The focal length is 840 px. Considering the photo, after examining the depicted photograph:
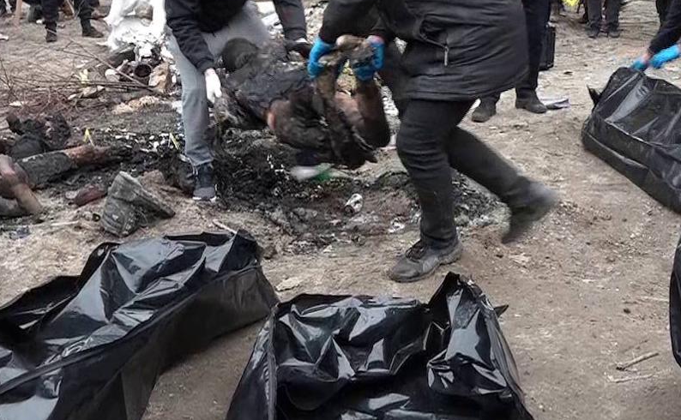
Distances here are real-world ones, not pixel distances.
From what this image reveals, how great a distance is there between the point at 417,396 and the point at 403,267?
3.71 feet

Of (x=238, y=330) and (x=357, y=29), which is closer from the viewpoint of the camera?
(x=238, y=330)

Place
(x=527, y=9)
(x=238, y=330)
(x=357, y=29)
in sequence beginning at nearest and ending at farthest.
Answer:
(x=238, y=330) < (x=357, y=29) < (x=527, y=9)

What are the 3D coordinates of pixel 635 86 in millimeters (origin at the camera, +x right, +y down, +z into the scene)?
(1655, -700, 4841)

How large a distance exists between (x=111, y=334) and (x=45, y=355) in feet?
0.97

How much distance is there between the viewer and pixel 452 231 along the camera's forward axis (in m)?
3.67

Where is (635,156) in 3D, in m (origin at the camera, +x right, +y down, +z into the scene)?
(1.58, -0.29, 4.62)

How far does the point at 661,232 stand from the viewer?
163 inches

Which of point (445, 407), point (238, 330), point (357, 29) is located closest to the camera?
point (445, 407)

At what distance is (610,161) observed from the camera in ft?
16.0

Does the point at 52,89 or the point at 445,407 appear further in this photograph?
the point at 52,89

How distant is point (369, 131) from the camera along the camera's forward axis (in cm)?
399

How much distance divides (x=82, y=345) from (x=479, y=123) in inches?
147

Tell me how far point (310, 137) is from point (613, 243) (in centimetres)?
151

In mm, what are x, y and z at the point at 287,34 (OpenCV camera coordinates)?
(-280, -931, 4426)

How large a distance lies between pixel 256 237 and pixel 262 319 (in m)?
0.84

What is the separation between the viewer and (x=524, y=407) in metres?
2.23

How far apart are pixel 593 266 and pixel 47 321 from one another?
2.35m

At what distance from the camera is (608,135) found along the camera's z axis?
4.88m

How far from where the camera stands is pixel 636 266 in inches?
151

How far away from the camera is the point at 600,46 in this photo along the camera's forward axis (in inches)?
329

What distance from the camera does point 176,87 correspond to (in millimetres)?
6518

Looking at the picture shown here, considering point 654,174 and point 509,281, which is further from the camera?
point 654,174
